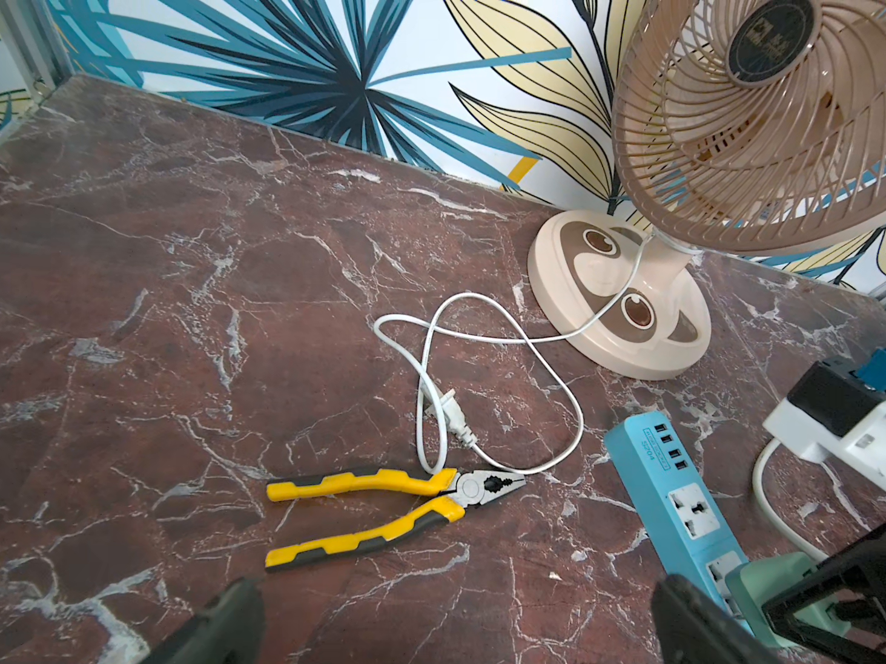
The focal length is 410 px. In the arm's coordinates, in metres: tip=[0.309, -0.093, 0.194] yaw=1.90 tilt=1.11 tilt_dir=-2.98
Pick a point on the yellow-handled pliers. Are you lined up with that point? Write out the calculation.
Yellow-handled pliers: at (423, 522)
Spot straight below the gripper: (356, 639)
Gap right in the image ≈ 0.033 m
Gap up in the image ≈ 0.060 m
Image right, in the arm's axes = (cos(yaw), sin(yaw)) = (cos(1.90), sin(1.90)) = (-0.323, 0.946)
Image up, in the arm's axes = (-sin(yaw), cos(yaw)) = (-0.946, -0.323)
Move = gap right * image right + gap up * image up = 0.033 * (-0.323, 0.946) + 0.060 * (-0.946, -0.323) = (-0.067, 0.012) m
Target = tip + move = (0.309, -0.093) + (-0.067, 0.012) = (0.242, -0.081) m
Distance to move = sqrt((-0.067)^2 + 0.012^2) = 0.068 m
Lined up (within 0.02 m)? 0.068 >= 0.02, so no
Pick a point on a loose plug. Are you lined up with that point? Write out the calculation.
Loose plug: at (458, 424)
Spot straight below the gripper: (356, 639)
Gap right in the image ≈ 0.057 m
Gap up in the image ≈ 0.130 m
Image right, in the arm's axes = (cos(yaw), sin(yaw)) = (cos(1.90), sin(1.90)) = (-0.323, 0.946)
Image up, in the arm's axes = (-sin(yaw), cos(yaw)) = (-0.946, -0.323)
Move = gap right * image right + gap up * image up = 0.057 * (-0.323, 0.946) + 0.130 * (-0.946, -0.323) = (-0.141, 0.012) m
Target = tip + move = (0.309, -0.093) + (-0.141, 0.012) = (0.168, -0.081) m
Distance to move = sqrt((-0.141)^2 + 0.012^2) = 0.142 m
Lined up (within 0.02 m)? 0.142 >= 0.02, so no
